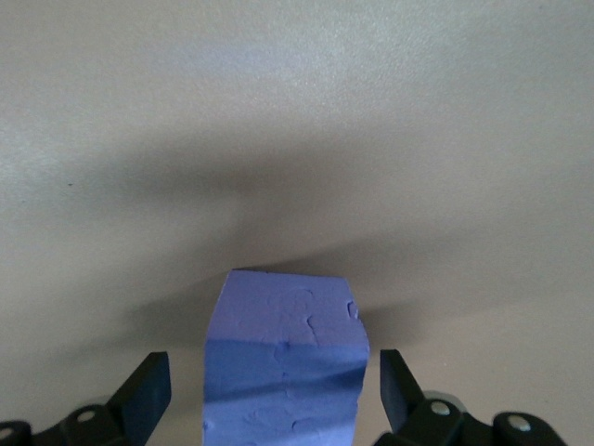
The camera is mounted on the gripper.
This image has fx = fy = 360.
the violet cube at (287, 368) distance from fingertips (cm): 3.3
